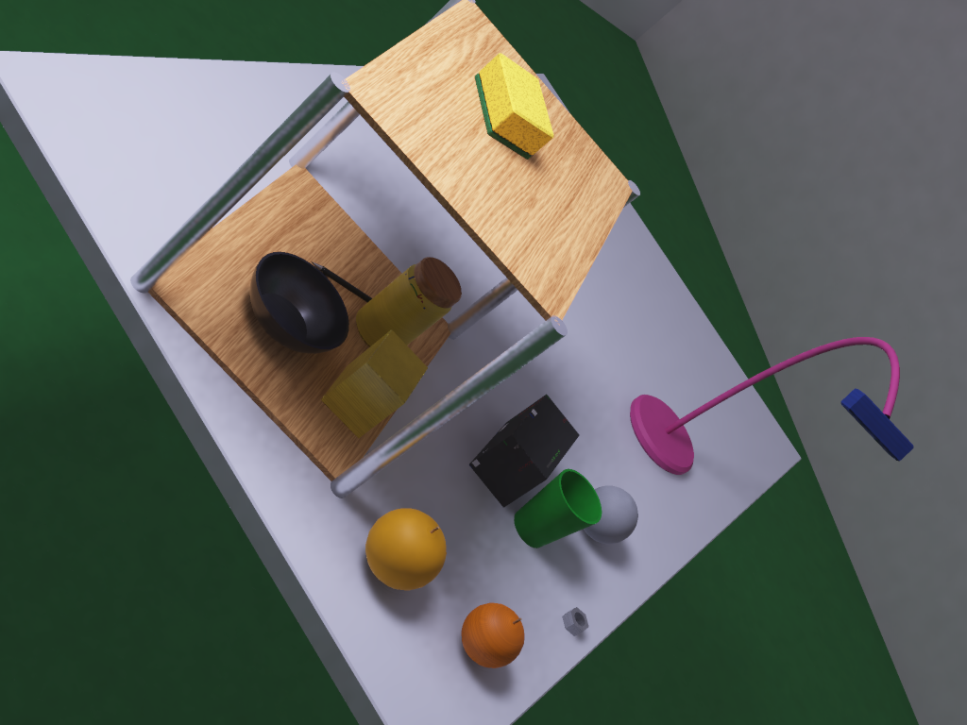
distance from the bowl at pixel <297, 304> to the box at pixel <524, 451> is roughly 1.0 ft
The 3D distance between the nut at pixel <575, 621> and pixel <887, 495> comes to 10.2 ft.
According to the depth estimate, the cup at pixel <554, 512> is 4.4 ft from the camera.
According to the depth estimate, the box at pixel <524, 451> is 4.4 ft from the camera.
